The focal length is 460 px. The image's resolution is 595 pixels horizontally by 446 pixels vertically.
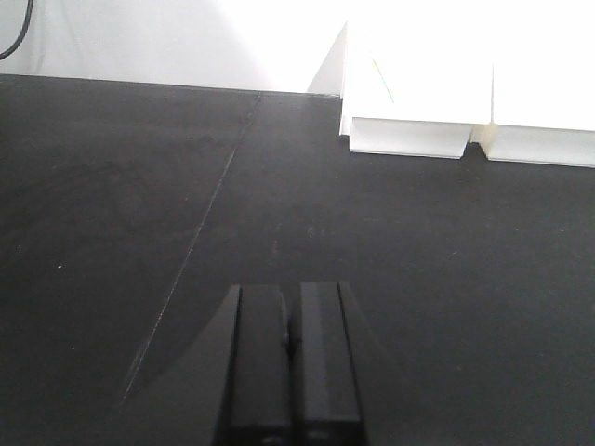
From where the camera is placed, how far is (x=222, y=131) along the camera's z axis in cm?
58.9

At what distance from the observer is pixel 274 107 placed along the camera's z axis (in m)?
0.658

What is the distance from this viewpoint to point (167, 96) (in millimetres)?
678

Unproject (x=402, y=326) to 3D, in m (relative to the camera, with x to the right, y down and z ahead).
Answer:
(0.077, 0.087, 0.321)

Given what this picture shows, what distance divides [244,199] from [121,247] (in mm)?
125

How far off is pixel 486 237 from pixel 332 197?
146 mm

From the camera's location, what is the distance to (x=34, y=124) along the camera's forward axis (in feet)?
1.924

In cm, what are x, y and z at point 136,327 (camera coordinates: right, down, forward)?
(-10.5, 8.6, 31.2)

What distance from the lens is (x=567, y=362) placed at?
30.2cm

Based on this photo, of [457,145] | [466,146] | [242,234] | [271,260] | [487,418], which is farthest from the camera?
[466,146]

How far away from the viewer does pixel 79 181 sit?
47.2 cm

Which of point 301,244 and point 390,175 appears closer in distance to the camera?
point 301,244

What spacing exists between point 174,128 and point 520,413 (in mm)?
480

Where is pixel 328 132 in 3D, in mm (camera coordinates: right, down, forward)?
(49, -90, 594)

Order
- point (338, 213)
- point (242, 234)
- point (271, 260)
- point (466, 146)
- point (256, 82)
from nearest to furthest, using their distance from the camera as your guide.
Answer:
point (271, 260)
point (242, 234)
point (338, 213)
point (466, 146)
point (256, 82)

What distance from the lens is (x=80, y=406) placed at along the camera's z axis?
25.9cm

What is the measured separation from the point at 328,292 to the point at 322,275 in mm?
256

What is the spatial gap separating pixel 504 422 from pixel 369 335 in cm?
22.5

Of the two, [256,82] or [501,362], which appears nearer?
[501,362]

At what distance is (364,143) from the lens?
53.8cm

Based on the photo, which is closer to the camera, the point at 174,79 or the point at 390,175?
the point at 390,175

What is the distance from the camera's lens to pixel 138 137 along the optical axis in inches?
22.35

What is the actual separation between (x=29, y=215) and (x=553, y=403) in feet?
1.420
